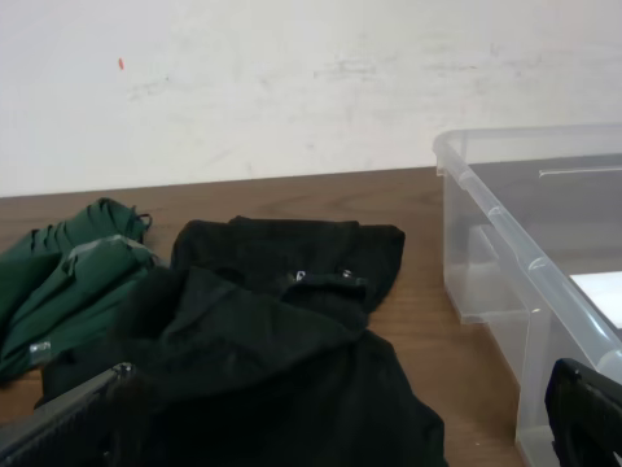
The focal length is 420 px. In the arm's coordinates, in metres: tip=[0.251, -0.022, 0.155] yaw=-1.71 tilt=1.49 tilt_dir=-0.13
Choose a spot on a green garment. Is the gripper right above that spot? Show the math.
Green garment: at (30, 299)
Going straight down, the gripper lands: below the image
Offset right in the image: about -0.232 m
Offset up in the image: about 0.178 m
Image right, in the arm's axes = (cos(yaw), sin(yaw)) = (cos(-1.71), sin(-1.71)) = (-0.139, -0.990)
Image up, in the arm's axes = (-sin(yaw), cos(yaw)) = (0.990, -0.139)
Move = offset right * image right + offset up * image up = -0.232 * (-0.139, -0.990) + 0.178 * (0.990, -0.139) = (0.208, 0.205) m
New position = tip + move = (0.251, -0.022) + (0.208, 0.205) = (0.459, 0.183) m
Length of the move = sqrt(0.208^2 + 0.205^2) = 0.292 m
Lined up (within 0.02 m)? 0.292 >= 0.02, so no
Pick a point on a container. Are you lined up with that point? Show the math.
Container: at (577, 201)
Going straight down, the gripper lands: below the image
Offset right in the image: about 0.213 m
Offset up in the image: about 0.275 m
Image right, in the arm's axes = (cos(yaw), sin(yaw)) = (cos(-1.71), sin(-1.71)) = (-0.139, -0.990)
Image up, in the arm's axes = (-sin(yaw), cos(yaw)) = (0.990, -0.139)
Move = offset right * image right + offset up * image up = 0.213 * (-0.139, -0.990) + 0.275 * (0.990, -0.139) = (0.243, -0.249) m
New position = tip + move = (0.251, -0.022) + (0.243, -0.249) = (0.494, -0.271) m
Length of the move = sqrt(0.243^2 + (-0.249)^2) = 0.348 m
Lined up (within 0.02 m)? 0.348 >= 0.02, so no
